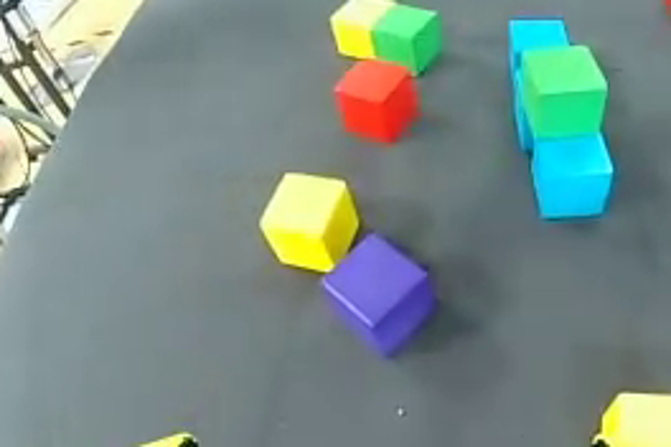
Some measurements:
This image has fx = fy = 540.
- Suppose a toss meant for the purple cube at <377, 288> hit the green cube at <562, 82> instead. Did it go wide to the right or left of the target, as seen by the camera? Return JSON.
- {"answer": "right"}
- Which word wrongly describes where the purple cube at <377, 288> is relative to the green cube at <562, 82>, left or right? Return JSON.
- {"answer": "right"}
